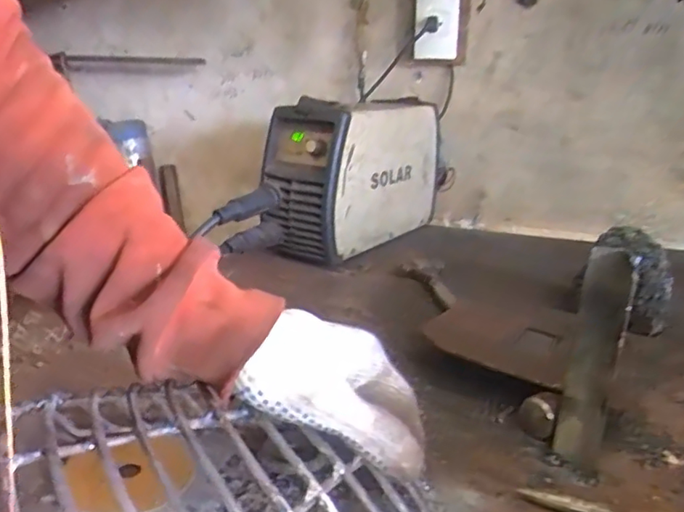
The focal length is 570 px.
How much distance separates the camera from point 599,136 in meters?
0.922

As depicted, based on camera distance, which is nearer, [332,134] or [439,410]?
[439,410]

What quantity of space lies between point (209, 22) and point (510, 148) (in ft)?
1.990

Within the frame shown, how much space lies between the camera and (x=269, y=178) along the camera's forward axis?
810 millimetres

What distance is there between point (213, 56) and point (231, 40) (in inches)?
1.86

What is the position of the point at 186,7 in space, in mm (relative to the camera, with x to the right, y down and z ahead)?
(-290, -464, 1055)

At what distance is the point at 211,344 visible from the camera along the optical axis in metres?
0.311

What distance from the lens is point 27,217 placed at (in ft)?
1.008

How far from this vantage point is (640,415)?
1.585 feet

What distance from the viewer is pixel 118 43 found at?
1120 millimetres

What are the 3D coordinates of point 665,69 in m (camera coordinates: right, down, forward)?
(0.484, -0.279, 0.847)

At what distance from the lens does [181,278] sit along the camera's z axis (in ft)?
0.988

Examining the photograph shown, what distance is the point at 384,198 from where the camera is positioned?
2.849 ft

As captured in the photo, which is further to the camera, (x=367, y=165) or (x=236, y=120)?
(x=236, y=120)

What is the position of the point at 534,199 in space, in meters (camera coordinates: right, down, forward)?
(0.336, -0.098, 0.986)

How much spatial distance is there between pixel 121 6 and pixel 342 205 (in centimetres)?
65.8

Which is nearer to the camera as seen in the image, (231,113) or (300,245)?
(300,245)

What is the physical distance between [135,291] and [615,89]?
2.699ft

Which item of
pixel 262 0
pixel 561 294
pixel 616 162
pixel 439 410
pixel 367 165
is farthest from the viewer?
pixel 262 0

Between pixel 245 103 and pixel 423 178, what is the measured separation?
40.9 cm

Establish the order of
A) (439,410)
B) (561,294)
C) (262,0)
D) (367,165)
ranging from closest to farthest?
(439,410) < (561,294) < (367,165) < (262,0)

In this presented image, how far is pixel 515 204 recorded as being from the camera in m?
1.002

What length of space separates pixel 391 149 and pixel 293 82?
332 millimetres
